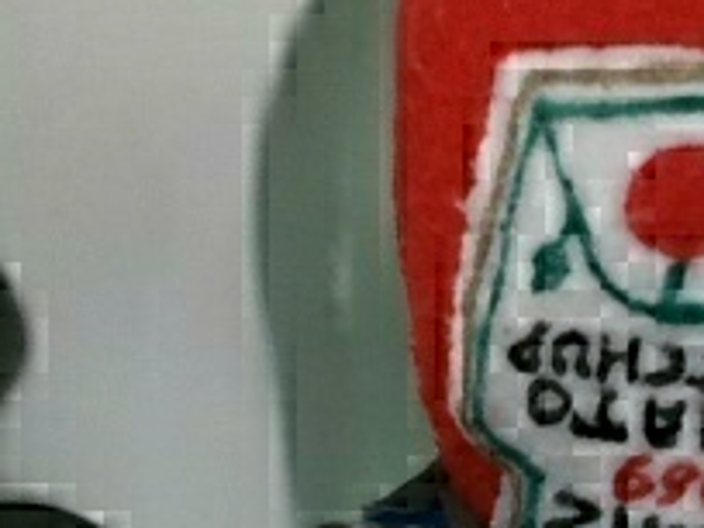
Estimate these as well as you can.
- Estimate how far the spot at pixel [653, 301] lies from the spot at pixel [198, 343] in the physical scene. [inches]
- about 5.7 in
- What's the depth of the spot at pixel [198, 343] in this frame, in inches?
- about 10.0 in
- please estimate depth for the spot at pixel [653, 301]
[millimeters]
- about 131 mm
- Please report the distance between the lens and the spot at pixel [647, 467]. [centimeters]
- about 13.4 cm
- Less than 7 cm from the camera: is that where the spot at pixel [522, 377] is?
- no
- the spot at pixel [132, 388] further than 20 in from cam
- no
